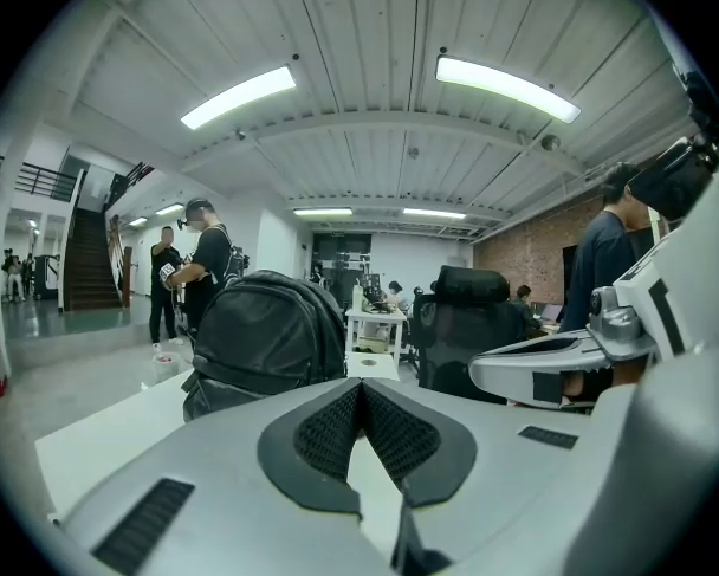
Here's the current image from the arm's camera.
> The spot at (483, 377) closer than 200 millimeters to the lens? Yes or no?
yes
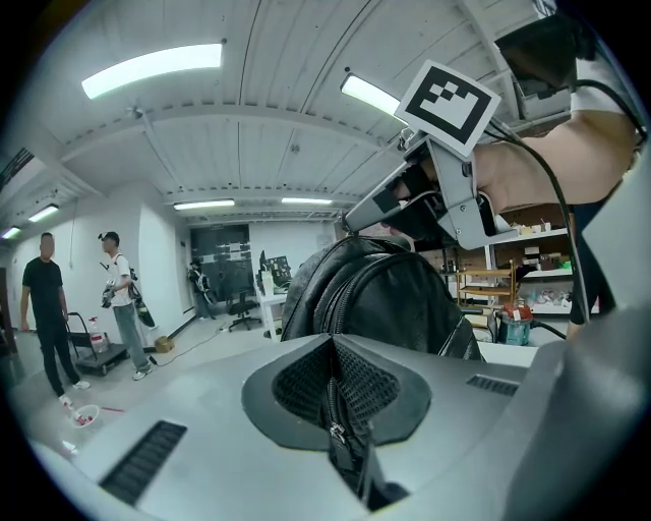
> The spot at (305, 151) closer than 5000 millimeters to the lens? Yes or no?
yes
